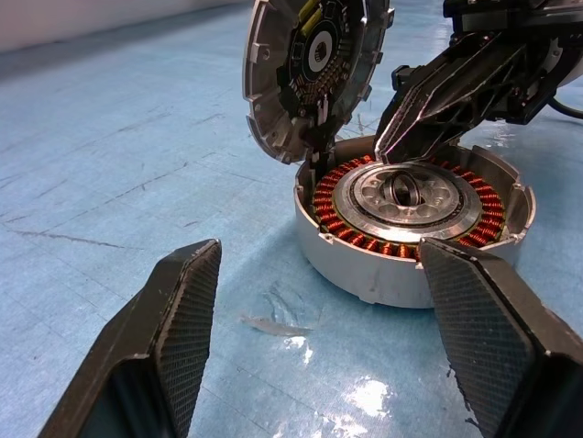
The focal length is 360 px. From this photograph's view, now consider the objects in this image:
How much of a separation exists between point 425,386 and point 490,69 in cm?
12.2

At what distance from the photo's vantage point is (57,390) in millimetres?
113

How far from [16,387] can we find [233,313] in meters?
0.074

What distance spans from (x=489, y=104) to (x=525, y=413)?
124mm

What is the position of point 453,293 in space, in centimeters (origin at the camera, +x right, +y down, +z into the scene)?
(4.0, 1.9, 8.8)

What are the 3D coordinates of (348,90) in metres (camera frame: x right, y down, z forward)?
(0.026, -0.059, 0.166)

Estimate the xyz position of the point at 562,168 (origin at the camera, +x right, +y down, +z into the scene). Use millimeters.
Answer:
(154, -29, 202)

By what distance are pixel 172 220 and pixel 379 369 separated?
0.398 ft

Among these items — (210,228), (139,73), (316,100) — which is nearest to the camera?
(316,100)

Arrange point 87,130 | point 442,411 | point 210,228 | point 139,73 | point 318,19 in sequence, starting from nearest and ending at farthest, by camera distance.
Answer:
1. point 442,411
2. point 318,19
3. point 210,228
4. point 87,130
5. point 139,73

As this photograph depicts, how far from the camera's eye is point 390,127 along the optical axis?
145mm

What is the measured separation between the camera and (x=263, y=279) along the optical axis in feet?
0.493

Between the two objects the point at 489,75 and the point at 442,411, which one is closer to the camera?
the point at 442,411

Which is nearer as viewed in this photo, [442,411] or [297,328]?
[442,411]

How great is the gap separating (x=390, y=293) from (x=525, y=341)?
0.065 meters

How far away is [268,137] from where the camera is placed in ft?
0.434

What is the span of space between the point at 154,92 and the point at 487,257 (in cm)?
33.1

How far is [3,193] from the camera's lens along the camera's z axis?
8.12 inches

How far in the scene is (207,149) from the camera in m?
0.243

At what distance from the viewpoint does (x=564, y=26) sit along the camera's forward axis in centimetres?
13.6

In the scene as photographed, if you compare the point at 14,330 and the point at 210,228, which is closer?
the point at 14,330

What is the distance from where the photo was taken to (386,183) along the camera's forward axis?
0.508 feet

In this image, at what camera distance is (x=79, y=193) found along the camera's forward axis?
0.669ft
